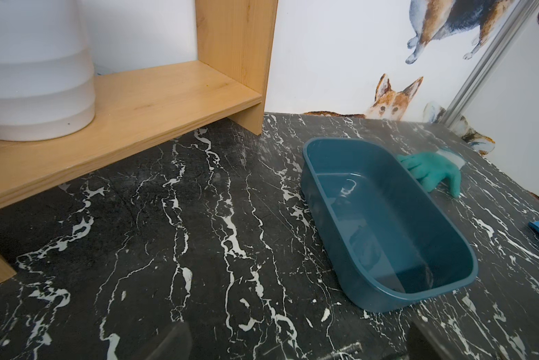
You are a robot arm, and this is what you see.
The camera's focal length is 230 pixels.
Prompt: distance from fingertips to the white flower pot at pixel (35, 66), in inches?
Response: 10.2

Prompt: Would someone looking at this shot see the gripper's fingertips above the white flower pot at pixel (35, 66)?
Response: no

